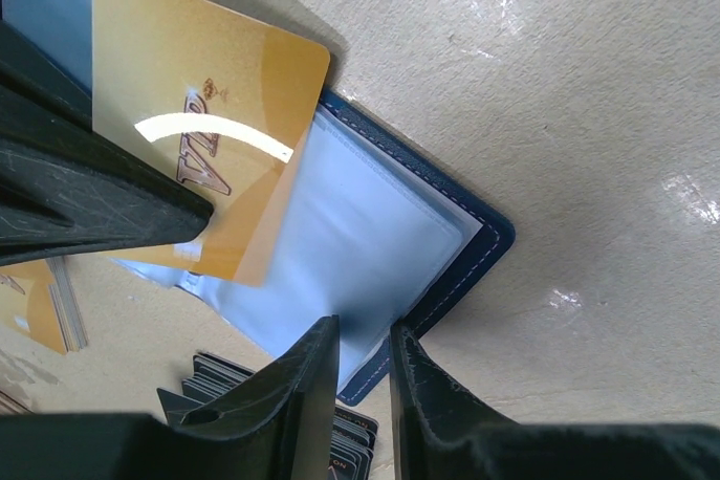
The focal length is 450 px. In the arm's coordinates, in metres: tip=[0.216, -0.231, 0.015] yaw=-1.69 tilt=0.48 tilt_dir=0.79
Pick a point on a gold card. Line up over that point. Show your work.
Gold card: pixel (210, 78)
Where the gripper would land: (364, 328)
Gap right in the image ≈ -0.040 m
Gap up in the image ≈ 0.076 m
Image right, in the arm's axes = (cos(yaw), sin(yaw)) = (cos(-1.69), sin(-1.69)) = (-0.119, -0.993)
Image up, in the arm's axes = (-sin(yaw), cos(yaw)) = (0.993, -0.119)
Move = gap right × image right + gap up × image up = -0.040 × (-0.119, -0.993) + 0.076 × (0.993, -0.119) = (0.080, 0.031) m
Target = tip + move = (0.216, -0.231) + (0.080, 0.031) = (0.296, -0.200) m
Distance to move = √(0.080² + 0.031²) = 0.086 m
Lined up to begin with (within 0.02 m)? 0.086 ≥ 0.02, so no
